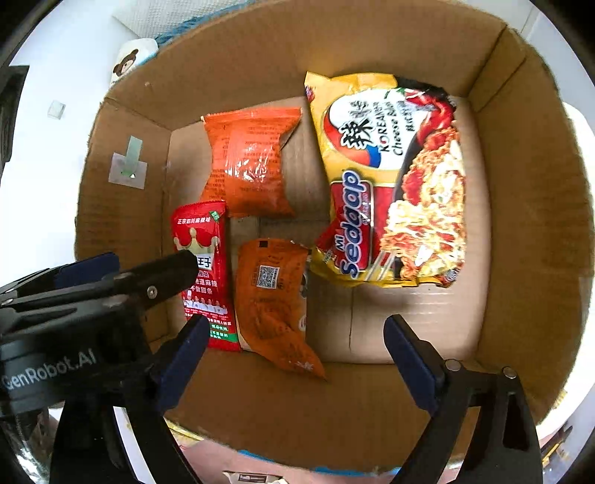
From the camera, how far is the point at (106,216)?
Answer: 130 mm
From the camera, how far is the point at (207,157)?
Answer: 181 mm
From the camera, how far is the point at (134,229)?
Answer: 156 mm
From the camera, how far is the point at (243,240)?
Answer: 164 mm
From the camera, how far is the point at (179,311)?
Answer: 183 mm
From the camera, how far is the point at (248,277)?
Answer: 149 mm
